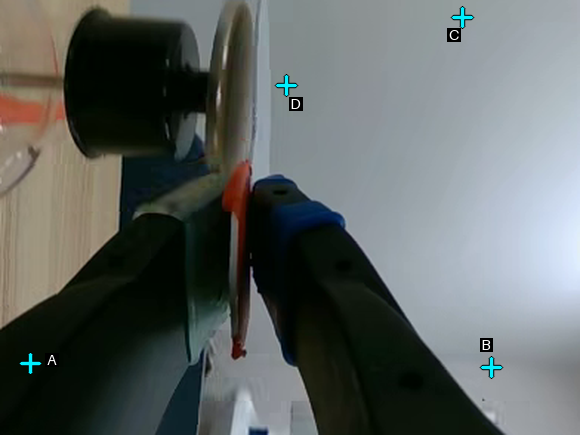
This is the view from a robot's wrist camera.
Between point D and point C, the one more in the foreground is point C.
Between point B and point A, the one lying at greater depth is point B.
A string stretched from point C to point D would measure 42 centimeters.
